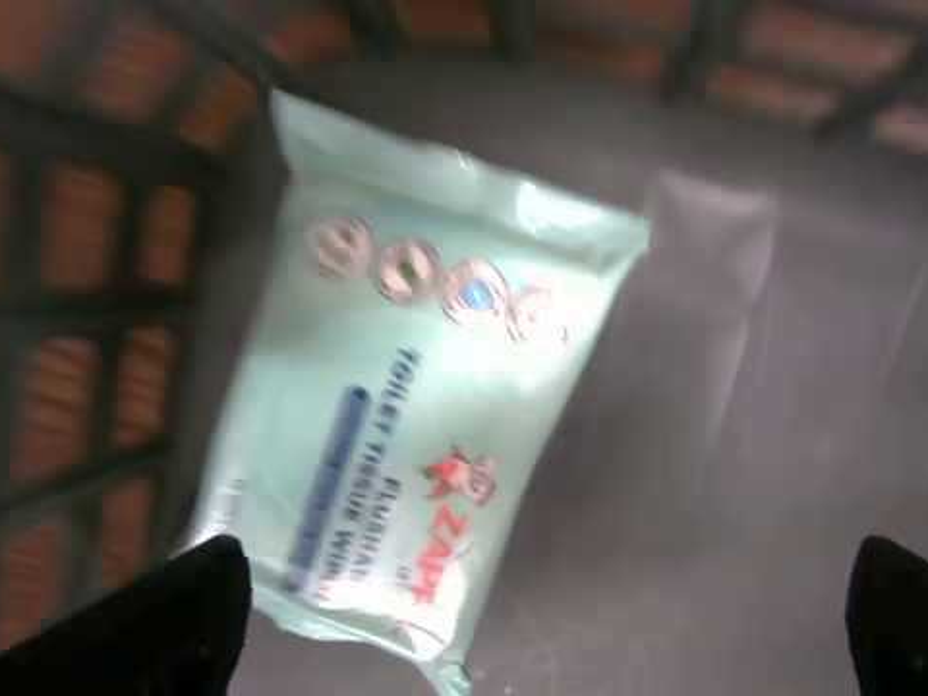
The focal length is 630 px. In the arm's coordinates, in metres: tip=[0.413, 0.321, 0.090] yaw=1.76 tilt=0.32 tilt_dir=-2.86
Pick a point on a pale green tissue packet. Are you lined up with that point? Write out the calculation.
Pale green tissue packet: at (408, 368)
Spot straight below the gripper: (541, 465)
Error right in the picture ≈ -0.029 m
Error up in the picture ≈ 0.023 m
Picture right, in the arm's axes = (cos(yaw), sin(yaw)) = (cos(1.76), sin(1.76)) = (-0.188, 0.982)
Picture up, in the arm's axes = (-sin(yaw), cos(yaw)) = (-0.982, -0.188)
Move = error right × picture right + error up × picture up = -0.029 × (-0.188, 0.982) + 0.023 × (-0.982, -0.188) = (-0.017, -0.033) m
Target = tip + move = (0.413, 0.321) + (-0.017, -0.033) = (0.396, 0.288) m
Length of the move = √((-0.017)² + (-0.033)²) = 0.037 m
Lined up (within 0.02 m)? 0.037 ≥ 0.02, so no
